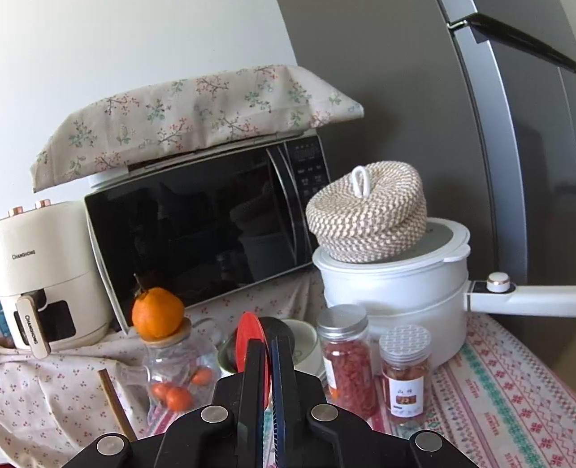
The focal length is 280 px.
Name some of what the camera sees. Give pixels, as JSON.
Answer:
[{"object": "red spoon", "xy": [248, 336]}]

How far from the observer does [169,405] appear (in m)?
0.44

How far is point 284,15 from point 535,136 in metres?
0.79

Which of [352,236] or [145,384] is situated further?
[145,384]

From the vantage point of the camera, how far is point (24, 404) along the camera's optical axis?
0.41m

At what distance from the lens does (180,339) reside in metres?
0.45

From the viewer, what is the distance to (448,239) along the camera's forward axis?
1.347ft

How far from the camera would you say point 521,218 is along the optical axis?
452 mm

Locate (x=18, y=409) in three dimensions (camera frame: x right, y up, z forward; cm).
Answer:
(-51.2, -32.8, 40.6)

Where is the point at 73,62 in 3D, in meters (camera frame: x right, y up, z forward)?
(-0.600, 0.511, 0.710)

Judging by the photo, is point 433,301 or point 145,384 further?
point 145,384

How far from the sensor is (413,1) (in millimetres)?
480

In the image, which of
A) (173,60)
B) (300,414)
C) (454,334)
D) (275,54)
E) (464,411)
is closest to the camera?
(300,414)

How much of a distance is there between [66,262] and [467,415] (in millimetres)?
688

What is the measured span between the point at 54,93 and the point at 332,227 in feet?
2.85

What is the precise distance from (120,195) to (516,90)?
694mm

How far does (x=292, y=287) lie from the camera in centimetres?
66.8

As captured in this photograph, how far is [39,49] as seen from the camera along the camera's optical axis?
2.154ft
